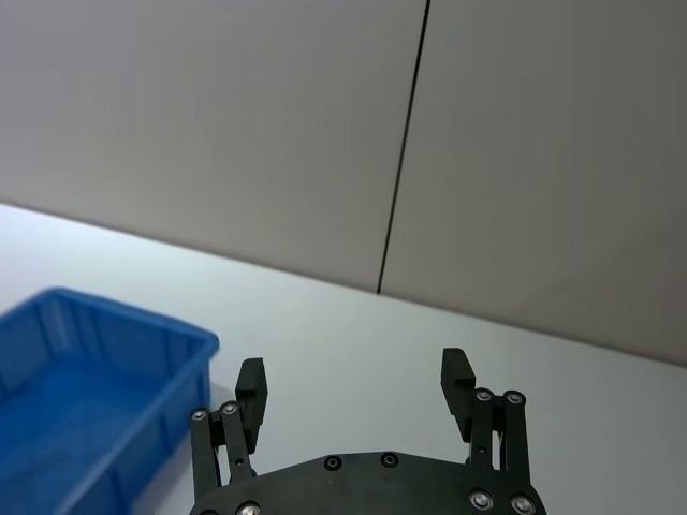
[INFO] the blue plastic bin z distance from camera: 36.5 centimetres
